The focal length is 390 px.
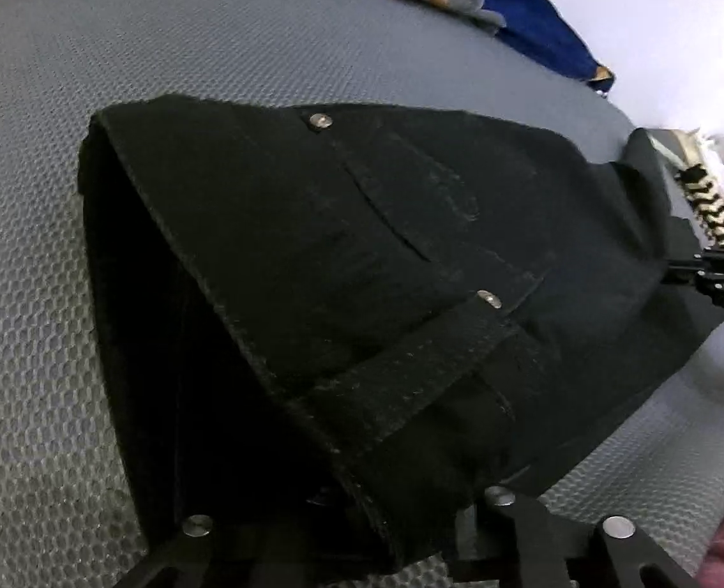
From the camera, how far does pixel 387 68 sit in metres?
0.290

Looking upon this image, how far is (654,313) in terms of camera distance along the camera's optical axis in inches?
10.91

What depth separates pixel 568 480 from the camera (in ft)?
0.542

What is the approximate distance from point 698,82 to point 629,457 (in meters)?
1.159

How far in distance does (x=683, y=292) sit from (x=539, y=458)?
32.2cm

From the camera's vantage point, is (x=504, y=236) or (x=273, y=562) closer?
(x=273, y=562)

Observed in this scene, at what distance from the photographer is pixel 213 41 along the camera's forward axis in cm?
22.7

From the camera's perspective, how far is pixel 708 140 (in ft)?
2.864

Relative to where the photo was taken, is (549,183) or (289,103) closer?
(289,103)

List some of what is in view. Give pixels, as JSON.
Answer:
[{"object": "grey mesh mattress", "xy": [7, 281]}]

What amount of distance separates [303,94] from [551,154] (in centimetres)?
20.0

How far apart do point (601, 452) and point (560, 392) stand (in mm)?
49

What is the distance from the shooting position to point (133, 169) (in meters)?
0.095

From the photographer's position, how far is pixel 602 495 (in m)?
0.166

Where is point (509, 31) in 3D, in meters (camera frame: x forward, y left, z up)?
(0.478, -0.215, 0.412)

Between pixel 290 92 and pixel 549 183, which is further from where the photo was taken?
pixel 549 183

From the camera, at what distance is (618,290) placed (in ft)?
0.787

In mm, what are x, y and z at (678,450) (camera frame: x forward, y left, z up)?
(199, -228, -112)
